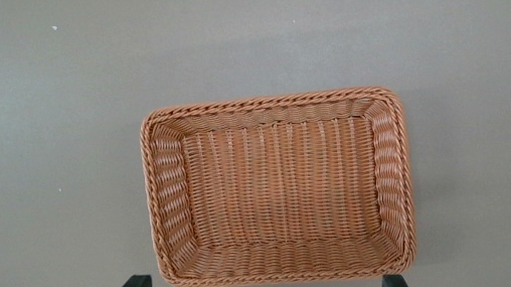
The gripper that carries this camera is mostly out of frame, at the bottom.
- Find the distance between the brown basket at [273, 189] and the camera.
(A) 801 mm
(B) 553 mm
(C) 1162 mm
- B
